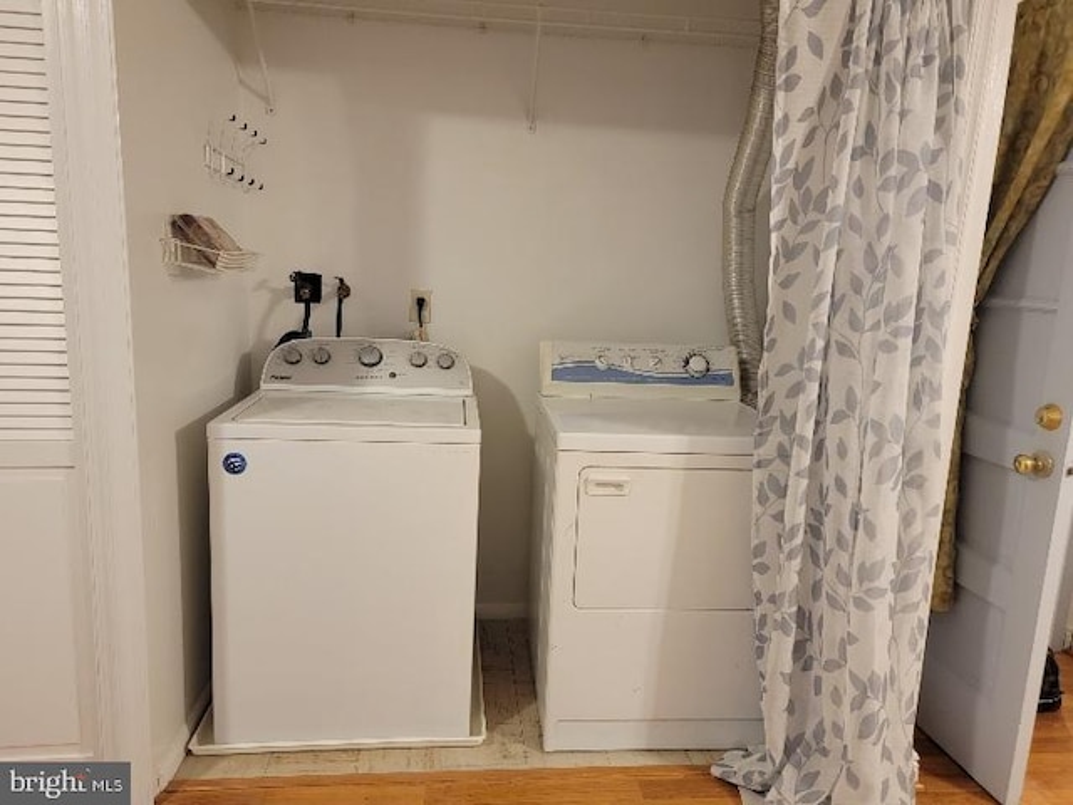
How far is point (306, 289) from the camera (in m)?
2.229
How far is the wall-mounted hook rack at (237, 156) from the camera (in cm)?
205.3
